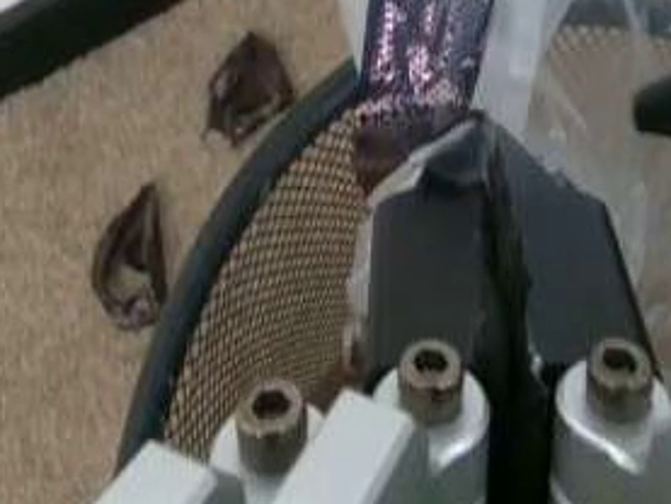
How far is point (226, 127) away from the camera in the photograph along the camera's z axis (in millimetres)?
522

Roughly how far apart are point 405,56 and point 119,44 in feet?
1.482

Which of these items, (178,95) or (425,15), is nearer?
(425,15)

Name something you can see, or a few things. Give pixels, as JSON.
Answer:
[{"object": "trash bin", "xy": [274, 289]}]

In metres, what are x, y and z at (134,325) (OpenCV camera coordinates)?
(-0.116, 0.032, 0.479)

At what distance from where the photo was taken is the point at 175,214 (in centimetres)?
50.4

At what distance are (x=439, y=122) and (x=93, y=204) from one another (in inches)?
16.46

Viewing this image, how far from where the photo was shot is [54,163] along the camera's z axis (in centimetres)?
51.8

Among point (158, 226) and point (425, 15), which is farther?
point (158, 226)

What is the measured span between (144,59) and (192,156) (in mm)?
68

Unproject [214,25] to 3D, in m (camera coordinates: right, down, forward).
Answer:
(-0.082, -0.118, 0.548)

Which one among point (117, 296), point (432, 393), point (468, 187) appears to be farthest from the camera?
point (117, 296)

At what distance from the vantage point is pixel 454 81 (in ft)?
0.418

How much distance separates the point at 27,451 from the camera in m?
0.461

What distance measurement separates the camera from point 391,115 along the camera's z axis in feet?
0.419

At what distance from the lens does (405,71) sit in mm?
128

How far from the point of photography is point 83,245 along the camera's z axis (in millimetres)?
500

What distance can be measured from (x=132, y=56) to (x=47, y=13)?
0.192 ft
